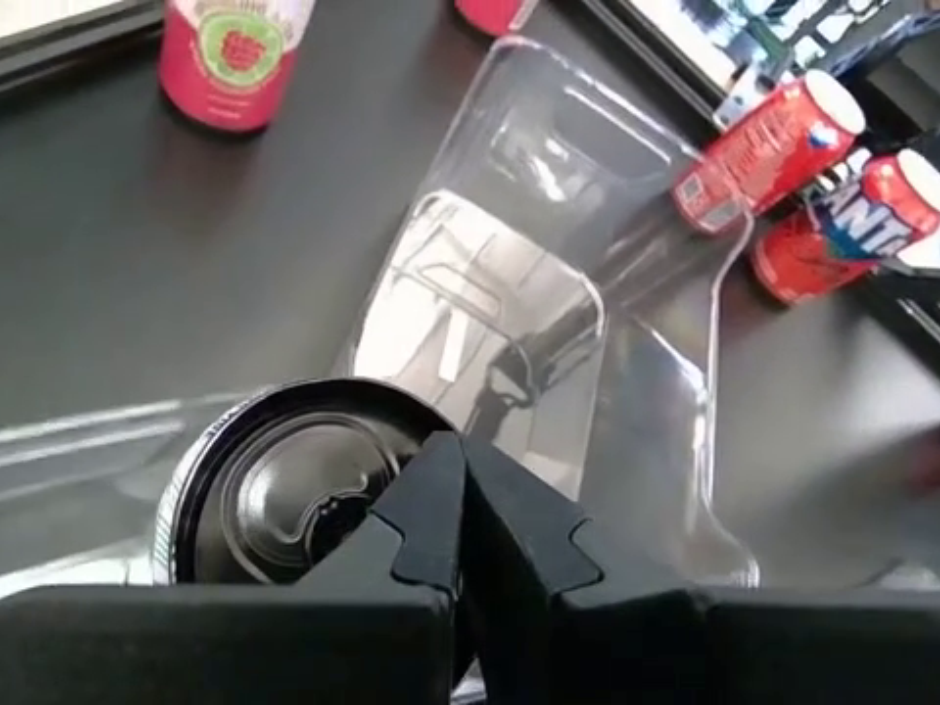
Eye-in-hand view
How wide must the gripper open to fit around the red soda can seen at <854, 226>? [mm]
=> 52 mm.
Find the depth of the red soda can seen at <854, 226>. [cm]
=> 38.2 cm.
